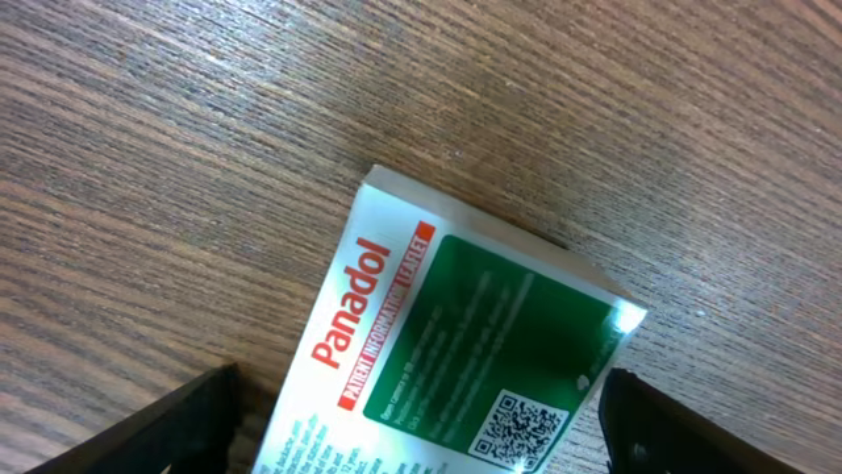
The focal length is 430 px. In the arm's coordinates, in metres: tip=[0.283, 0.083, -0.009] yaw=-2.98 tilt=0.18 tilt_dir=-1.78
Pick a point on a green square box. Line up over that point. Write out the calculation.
Green square box: pixel (507, 333)
Where the gripper would land: (417, 389)
Error right in the image ≈ 0.012 m
Error up in the image ≈ 0.026 m
Image right, in the arm's axes = (cos(yaw), sin(yaw)) = (cos(-2.98), sin(-2.98)) = (-0.987, -0.161)
Image up, in the arm's axes = (-sin(yaw), cos(yaw)) = (0.161, -0.987)
Move = error right · image right + error up · image up = 0.012 · (-0.987, -0.161) + 0.026 · (0.161, -0.987) = (-0.008, -0.028) m
New position = tip + move = (0.283, 0.083) + (-0.008, -0.028) = (0.275, 0.055) m
Distance to move = √((-0.008)² + (-0.028)²) = 0.029 m
Lined up before the move (within 0.02 m)? 0.029 ≥ 0.02, so no
